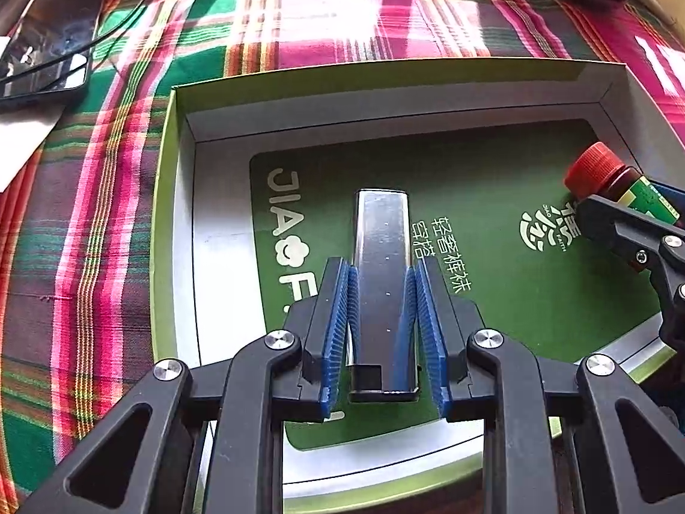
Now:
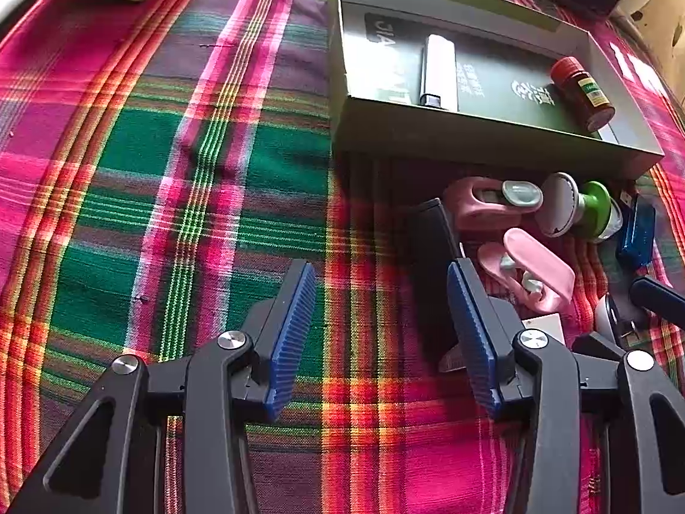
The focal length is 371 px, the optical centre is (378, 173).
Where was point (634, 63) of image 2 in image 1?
[669, 58]
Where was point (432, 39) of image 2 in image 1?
[364, 201]
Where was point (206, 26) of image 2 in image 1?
[42, 257]
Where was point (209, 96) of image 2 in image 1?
[66, 398]
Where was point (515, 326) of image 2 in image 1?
on the gripper
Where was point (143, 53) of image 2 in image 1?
out of view
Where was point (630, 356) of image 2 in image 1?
on the gripper
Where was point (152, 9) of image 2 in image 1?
out of view
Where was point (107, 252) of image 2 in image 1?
out of view
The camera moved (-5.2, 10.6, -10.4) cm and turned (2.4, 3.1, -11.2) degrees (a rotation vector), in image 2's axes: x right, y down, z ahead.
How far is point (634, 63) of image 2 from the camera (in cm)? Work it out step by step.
Same point in image 1: (669, 58)
Lens distortion: too large to triangulate
Depth by eye ≈ 41.5 cm
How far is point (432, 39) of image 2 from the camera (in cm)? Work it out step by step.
Same point in image 1: (364, 201)
Lens distortion: too large to triangulate
Depth by eye ≈ 24.2 cm
